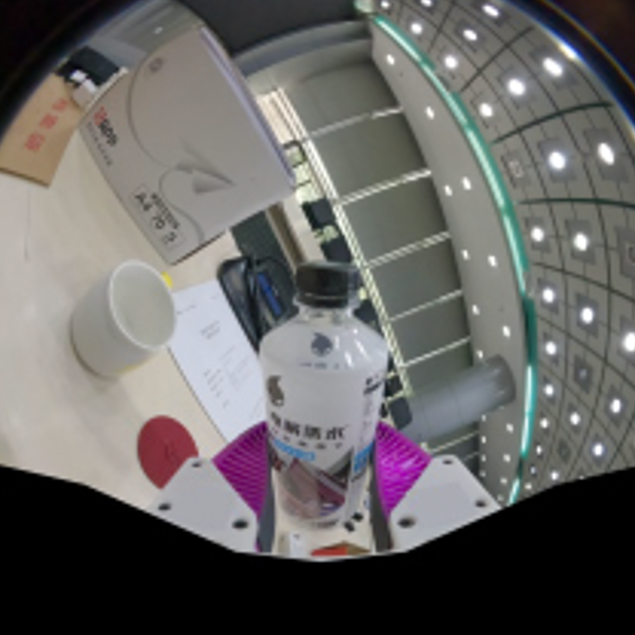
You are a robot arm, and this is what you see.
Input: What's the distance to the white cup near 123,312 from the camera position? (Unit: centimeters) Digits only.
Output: 22.5
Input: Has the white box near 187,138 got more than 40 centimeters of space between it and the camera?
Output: No.
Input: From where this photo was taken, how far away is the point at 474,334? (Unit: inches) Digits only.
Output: 214.7
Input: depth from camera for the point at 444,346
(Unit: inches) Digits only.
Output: 236.4
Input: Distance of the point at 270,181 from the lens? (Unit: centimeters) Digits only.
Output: 29.1
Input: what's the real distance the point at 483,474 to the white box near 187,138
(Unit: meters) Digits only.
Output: 10.821
